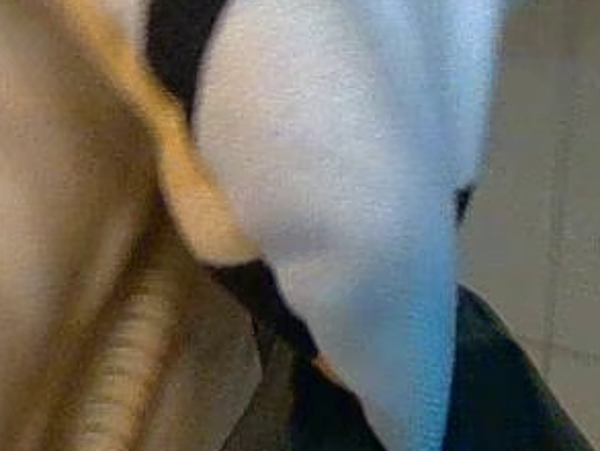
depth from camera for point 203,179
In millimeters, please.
62 millimeters
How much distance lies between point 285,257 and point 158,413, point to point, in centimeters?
4.1 centimeters
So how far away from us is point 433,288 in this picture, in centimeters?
6.2 centimeters
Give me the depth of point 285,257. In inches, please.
2.4 inches
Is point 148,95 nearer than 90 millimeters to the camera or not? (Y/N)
Y
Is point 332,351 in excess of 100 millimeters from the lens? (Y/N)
N
